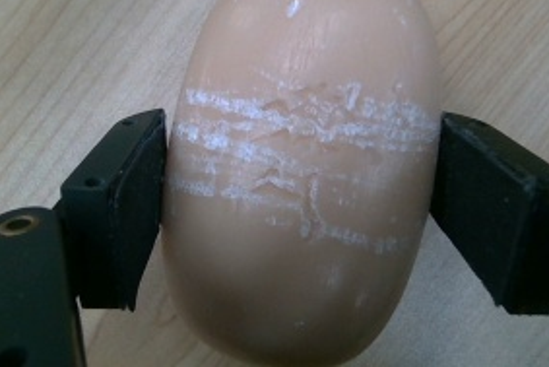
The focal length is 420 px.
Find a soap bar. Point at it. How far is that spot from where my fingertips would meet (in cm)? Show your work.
Where the fingertips would meet: pixel (291, 141), depth ≈ 11.2 cm
Soap bar: pixel (307, 127), depth ≈ 7.7 cm
Forward = object depth − fingertip depth = 7.7 − 11.2 = -3.5 cm
Right of the fingertips ≈ 0.0 cm
Down from the fingertips ≈ -0.3 cm
Distance = √(forward² + right² + down²) = √((-3.5)² + 0.0² + (-0.3)²) = 3.5 cm
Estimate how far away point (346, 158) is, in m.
0.08
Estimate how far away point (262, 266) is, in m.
0.08
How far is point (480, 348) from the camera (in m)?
0.11
